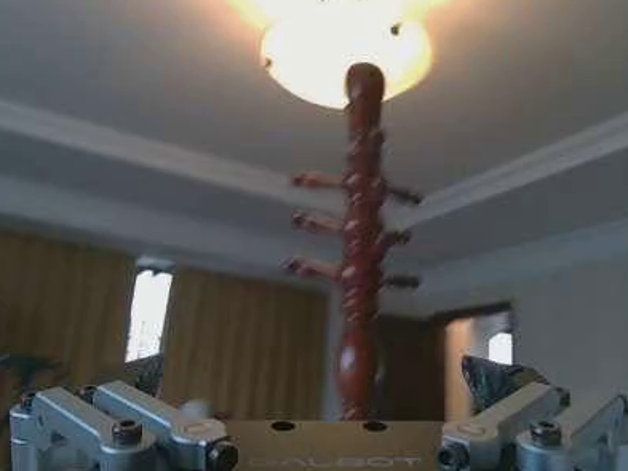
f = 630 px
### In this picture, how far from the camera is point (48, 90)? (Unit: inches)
127.6 in

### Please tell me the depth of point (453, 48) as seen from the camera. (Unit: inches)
103.6 in

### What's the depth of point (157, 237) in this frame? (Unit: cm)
468.2 cm

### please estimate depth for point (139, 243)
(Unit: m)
4.744 m

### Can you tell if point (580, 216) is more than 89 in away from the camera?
yes

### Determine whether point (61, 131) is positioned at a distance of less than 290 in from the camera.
yes

